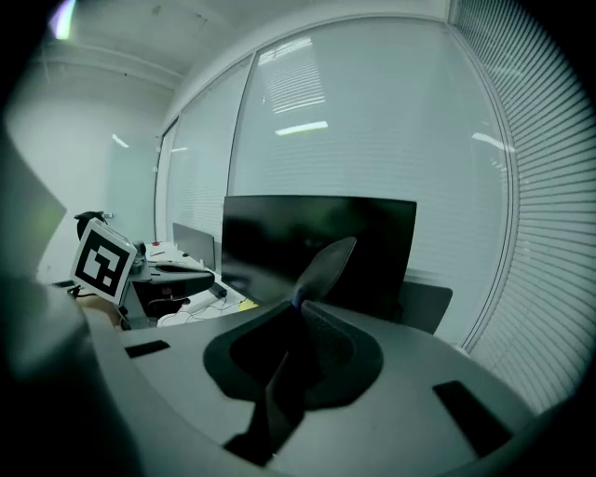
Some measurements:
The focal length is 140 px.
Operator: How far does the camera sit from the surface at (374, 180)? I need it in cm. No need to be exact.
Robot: 41 centimeters
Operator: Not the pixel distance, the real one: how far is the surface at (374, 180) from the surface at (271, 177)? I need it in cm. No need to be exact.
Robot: 41 centimeters
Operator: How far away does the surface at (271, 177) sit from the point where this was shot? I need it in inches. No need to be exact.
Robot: 23 inches
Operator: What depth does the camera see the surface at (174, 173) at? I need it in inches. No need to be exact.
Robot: 43 inches
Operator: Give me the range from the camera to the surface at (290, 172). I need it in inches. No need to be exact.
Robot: 21 inches
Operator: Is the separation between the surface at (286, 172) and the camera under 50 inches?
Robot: yes
